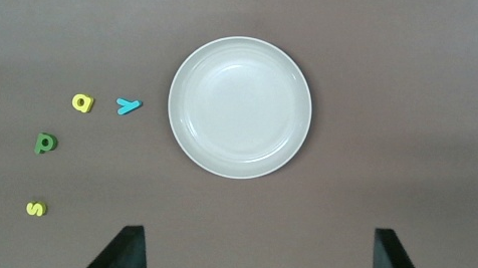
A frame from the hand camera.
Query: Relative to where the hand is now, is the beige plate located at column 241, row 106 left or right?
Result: Left, I think.
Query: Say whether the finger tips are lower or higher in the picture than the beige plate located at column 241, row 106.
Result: In the picture, the finger tips appear lower than the beige plate located at column 241, row 106.
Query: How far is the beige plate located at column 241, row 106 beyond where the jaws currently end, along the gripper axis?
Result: 0.393 m more.
